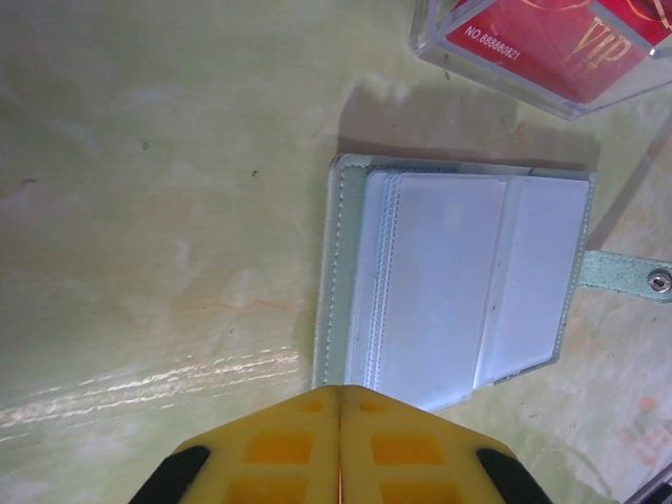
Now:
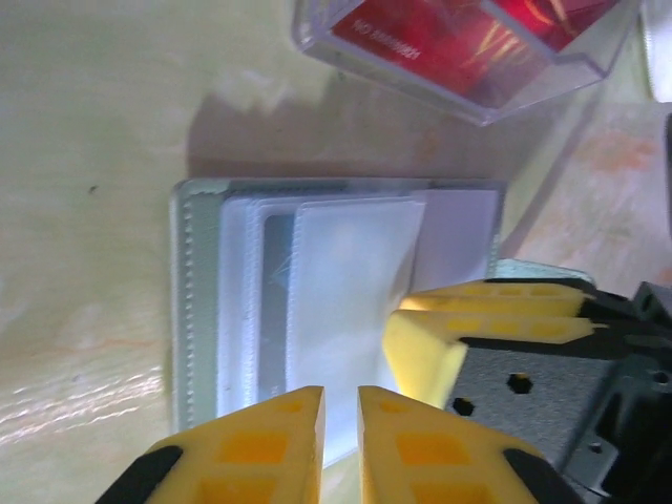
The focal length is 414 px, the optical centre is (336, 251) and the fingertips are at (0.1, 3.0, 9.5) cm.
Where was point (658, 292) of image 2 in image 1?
out of view
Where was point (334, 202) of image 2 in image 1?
[448, 180]
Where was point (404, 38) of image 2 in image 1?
[507, 40]
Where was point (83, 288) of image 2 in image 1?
[242, 255]
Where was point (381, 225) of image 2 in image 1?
[483, 204]
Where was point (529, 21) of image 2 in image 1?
[630, 18]
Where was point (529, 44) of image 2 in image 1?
[627, 40]
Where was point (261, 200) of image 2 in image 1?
[396, 174]
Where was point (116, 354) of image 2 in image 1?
[260, 313]
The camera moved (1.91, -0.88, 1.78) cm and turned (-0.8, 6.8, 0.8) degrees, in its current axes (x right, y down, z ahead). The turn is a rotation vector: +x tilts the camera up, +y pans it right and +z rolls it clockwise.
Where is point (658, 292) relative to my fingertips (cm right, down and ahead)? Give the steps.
Same point in image 1: out of view, so can't triangulate
Estimated depth ≈ 14.2 cm
Right of the camera ≈ 11.2 cm
Down from the camera ≈ 1.4 cm
From the fingertips = (right, down, depth) - fingertips = (11.2, 1.4, 14.2) - (0.1, 3.0, 9.5) = (11.1, -1.6, 4.7) cm
Would closing now pinch that exact spot? no
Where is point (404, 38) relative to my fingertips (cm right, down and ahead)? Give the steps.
Same point in image 1: (507, 40)
Lens distortion: small
Without the rotation = (507, 40) rotated by (0.8, -6.8, -0.8) degrees = (450, 39)
Parallax in x = 450 - 404 = 46 px
Pixels from centre = 450 - 336 = 114 px
Depth = (focal length × move right - pixels from centre × move ahead) / parallax = (414 × 1.91 - 114 × 1.78) / 46 = (790.74 - 202.92) / 46 = 587.82 / 46 = 12.8 cm
Right of the camera = (x - centre x) × depth / focal length = (404 - 336) × 12.8 / 414 = 2.1 cm
Down from the camera = (y - centre y) × depth / focal length = (38 - 251) × 12.8 / 414 = -6.6 cm
From the fingertips = (right, down, depth) - fingertips = (2.1, -6.6, 12.8) - (0.1, 3.0, 9.5) = (2.0, -9.6, 3.3) cm
Would closing now pinch that exact spot? no
